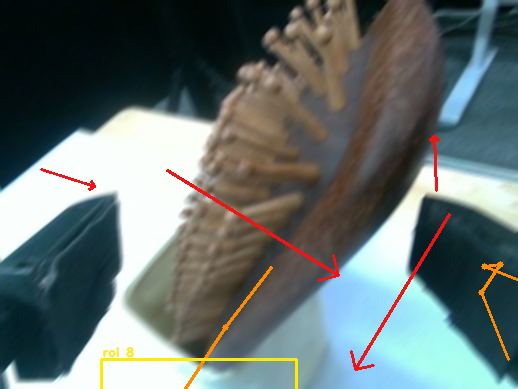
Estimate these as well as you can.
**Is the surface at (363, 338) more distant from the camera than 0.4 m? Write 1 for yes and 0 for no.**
0

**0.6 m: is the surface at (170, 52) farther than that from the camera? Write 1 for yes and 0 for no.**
1

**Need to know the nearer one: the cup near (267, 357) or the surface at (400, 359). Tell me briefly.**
Looks like the cup near (267, 357).

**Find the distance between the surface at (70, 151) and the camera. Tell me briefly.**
Approximately 0.501 m.

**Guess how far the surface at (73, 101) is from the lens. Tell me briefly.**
That's 1.167 m.

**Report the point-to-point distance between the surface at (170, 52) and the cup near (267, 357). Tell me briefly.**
Around 1.403 m.

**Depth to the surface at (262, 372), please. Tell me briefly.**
0.159 m, roughly.

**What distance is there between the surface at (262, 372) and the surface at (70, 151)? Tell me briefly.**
Estimated: 0.466 m.

